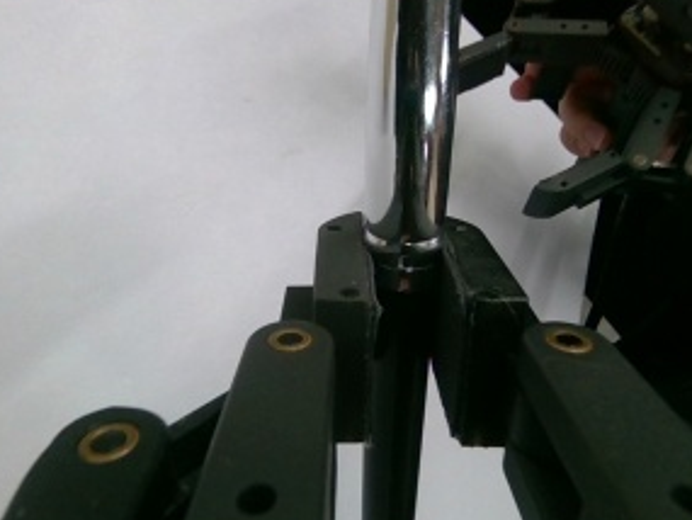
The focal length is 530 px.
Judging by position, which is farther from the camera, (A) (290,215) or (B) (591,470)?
(A) (290,215)

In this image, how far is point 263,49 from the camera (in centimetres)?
27.9

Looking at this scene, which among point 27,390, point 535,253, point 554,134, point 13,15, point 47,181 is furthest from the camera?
point 554,134

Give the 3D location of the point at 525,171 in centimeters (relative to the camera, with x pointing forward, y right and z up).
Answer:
(39.6, 13.5, 6.7)

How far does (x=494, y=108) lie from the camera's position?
0.416 m

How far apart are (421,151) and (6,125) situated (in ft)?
0.513

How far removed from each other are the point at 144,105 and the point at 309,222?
8.5 centimetres

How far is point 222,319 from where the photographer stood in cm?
18.9

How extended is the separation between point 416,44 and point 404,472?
80mm

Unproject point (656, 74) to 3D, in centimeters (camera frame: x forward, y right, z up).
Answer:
(24.3, 14.4, 8.6)

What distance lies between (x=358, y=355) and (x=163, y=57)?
0.670 ft

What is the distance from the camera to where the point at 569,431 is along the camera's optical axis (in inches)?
2.32

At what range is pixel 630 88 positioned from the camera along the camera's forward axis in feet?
0.846

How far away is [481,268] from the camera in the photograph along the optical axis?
8.8 cm

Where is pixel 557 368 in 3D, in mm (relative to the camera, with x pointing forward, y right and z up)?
(68, 27, -14)

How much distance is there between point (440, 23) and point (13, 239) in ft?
0.471

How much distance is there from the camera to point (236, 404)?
6.1cm

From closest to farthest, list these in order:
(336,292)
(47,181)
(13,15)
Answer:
(336,292) < (47,181) < (13,15)

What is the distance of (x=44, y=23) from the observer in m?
0.204

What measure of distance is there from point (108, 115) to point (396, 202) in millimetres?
155

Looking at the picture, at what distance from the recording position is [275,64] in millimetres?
280

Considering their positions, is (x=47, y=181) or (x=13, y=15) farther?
(x=13, y=15)

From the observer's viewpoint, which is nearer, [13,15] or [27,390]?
[27,390]
